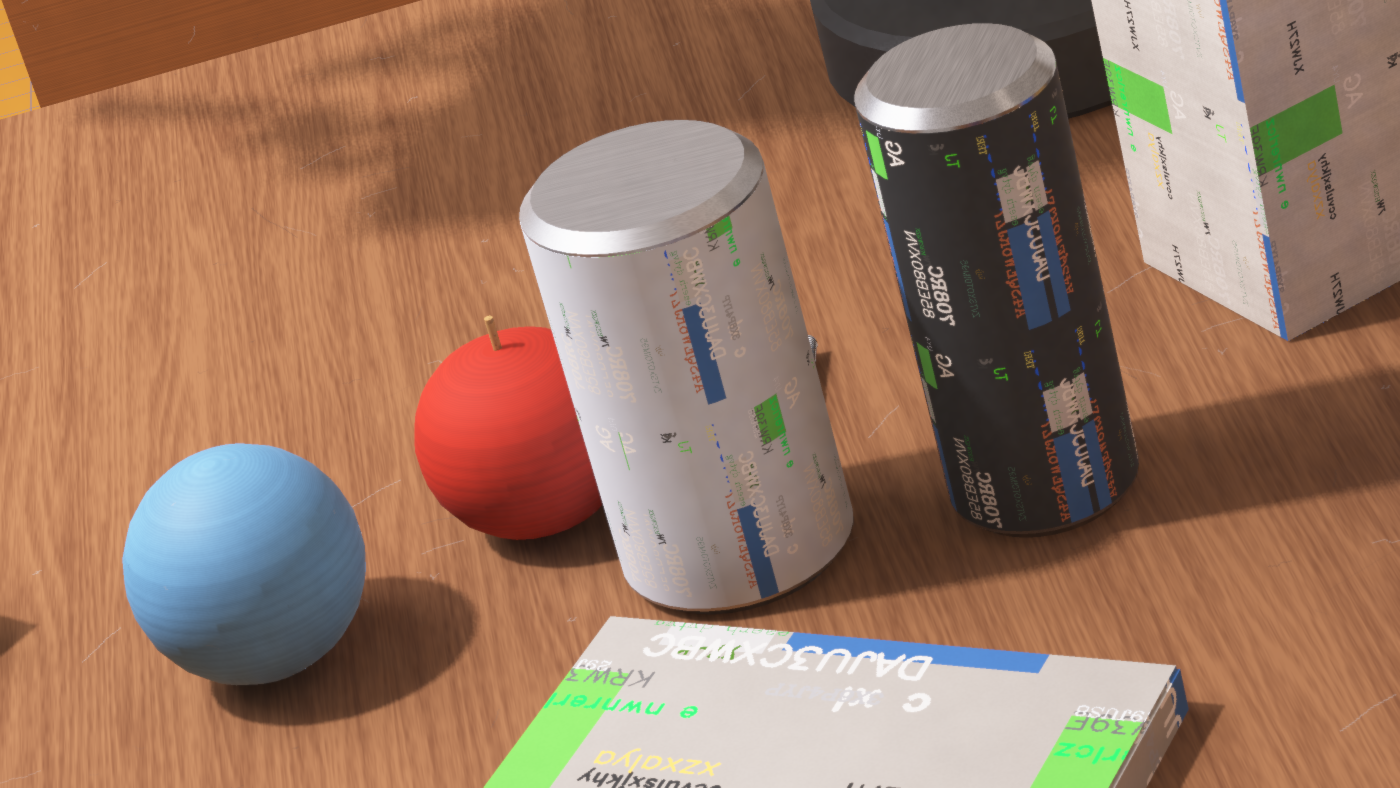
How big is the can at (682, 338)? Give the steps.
True size ~ 13.4 cm
Edge pixels: (623, 128), (759, 605)
Apparent size = sqrt((759 - 623)**2 + (605 - 128)**2) = 496 px
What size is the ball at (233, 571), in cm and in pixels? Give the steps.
True size ~ 6.5 cm
Edge pixels: (147, 636), (340, 492)
Apparent size = sqrt((340 - 147)**2 + (636 - 492)**2) = 241 px
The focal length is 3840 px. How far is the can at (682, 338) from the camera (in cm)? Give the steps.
Distance = focal length * true size / apparent size = 3840 * 13.4 / 496 = 103.7 cm
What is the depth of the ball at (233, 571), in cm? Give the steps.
Distance = focal length * true size / apparent size = 3840 * 6.5 / 241 = 103.6 cm
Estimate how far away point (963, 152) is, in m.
0.977
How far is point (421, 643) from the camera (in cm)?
106.9
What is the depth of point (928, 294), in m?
1.006
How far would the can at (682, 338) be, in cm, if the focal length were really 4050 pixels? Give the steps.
Distance = focal length * true size / apparent size = 4050 * 13.4 / 496 = 109.4 cm
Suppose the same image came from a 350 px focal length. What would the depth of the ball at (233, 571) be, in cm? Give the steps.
Distance = focal length * true size / apparent size = 350 * 6.5 / 241 = 9.4 cm
